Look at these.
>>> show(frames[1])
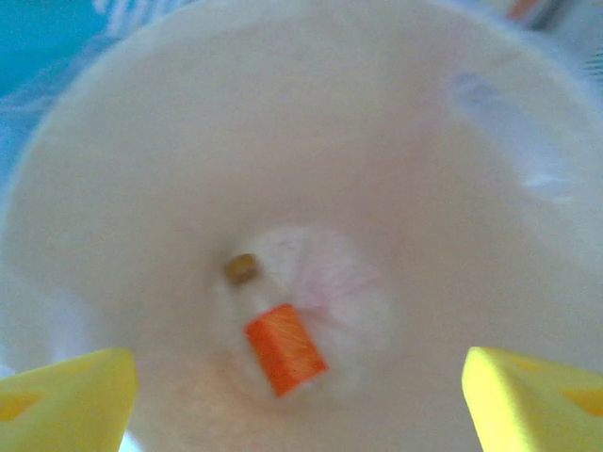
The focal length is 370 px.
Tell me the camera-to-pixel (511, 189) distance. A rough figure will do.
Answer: Approximately 20 cm
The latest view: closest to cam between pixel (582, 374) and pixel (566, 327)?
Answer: Pixel (582, 374)
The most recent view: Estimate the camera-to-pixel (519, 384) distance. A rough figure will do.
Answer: Approximately 7 cm
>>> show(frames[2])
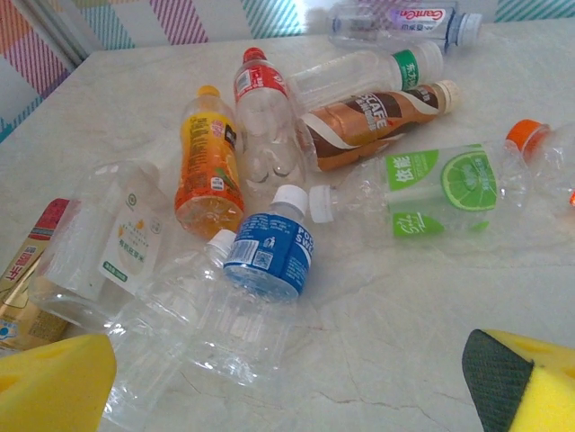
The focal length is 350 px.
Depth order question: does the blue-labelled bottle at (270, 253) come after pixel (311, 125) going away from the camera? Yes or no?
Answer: No
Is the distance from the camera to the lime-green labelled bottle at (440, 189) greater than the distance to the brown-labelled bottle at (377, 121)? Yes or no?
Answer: No
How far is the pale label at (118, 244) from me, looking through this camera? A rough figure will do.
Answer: Approximately 30 cm
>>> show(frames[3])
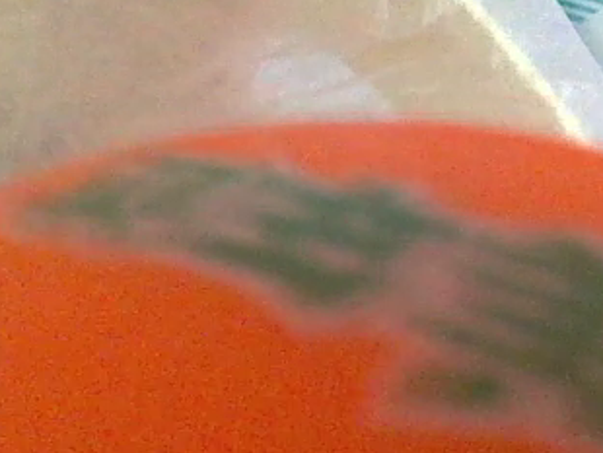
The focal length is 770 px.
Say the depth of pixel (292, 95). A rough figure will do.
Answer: Approximately 15 cm
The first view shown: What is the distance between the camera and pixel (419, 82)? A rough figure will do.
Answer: Approximately 19 cm
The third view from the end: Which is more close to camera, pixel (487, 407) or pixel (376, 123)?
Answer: Pixel (487, 407)
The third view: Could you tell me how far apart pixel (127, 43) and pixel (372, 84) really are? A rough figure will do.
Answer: Approximately 5 cm
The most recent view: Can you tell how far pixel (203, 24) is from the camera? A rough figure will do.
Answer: Approximately 14 cm
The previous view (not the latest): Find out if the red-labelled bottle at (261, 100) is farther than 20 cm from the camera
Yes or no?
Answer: Yes
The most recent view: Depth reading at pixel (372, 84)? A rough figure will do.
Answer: Approximately 13 cm
